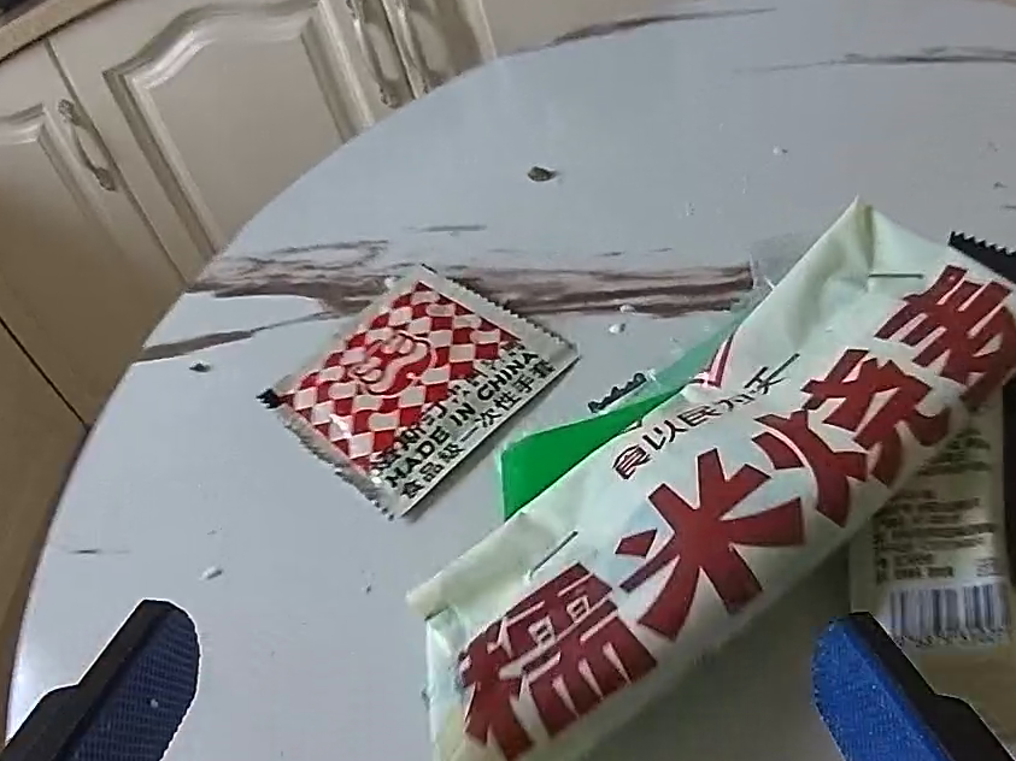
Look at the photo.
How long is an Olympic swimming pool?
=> 50 metres
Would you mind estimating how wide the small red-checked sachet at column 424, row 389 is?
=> 6.7 cm
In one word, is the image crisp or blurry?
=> Blurry
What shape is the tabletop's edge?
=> Curved and rounded
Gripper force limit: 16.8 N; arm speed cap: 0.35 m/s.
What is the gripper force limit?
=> The gripper force limit is 16.8 N.
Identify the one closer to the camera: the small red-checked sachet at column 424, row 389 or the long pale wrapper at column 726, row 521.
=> The long pale wrapper
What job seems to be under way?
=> A gripper seems to be clearing used food packaging off a table.
